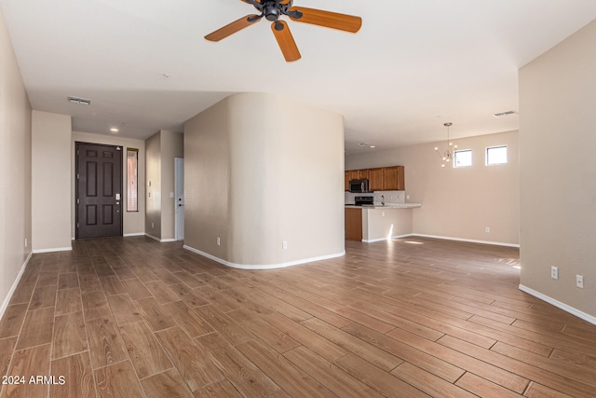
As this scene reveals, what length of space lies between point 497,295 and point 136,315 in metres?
3.93

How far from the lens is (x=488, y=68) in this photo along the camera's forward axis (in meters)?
3.59

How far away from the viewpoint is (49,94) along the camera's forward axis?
4.59 meters

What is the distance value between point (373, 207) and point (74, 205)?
7592 millimetres

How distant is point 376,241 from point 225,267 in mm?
4258

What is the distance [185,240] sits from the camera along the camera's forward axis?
248 inches

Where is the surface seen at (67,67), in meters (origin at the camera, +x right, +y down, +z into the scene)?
(-2.88, -1.64, 3.61)

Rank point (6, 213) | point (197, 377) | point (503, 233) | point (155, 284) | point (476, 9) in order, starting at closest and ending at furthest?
point (197, 377) < point (476, 9) < point (6, 213) < point (155, 284) < point (503, 233)

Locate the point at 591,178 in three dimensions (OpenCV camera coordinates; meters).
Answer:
(2.73, -0.19, 2.69)

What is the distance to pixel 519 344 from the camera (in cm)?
222

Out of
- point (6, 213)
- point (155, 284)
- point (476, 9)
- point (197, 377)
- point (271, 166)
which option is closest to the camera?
point (197, 377)

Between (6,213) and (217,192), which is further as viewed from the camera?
(217,192)

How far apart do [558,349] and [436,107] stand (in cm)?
408

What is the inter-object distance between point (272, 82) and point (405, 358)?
3653 mm

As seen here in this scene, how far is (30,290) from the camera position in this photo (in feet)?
11.4

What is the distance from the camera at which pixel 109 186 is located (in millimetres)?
7773

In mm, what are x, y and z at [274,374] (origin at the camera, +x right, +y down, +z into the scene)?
(-152, 1121, 1851)

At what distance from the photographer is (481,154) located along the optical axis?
7.41 m

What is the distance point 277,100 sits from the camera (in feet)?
15.4

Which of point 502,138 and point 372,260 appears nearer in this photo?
point 372,260

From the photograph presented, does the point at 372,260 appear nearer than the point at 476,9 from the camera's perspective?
No

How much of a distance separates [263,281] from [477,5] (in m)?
3.69

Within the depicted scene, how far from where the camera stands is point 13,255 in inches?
136
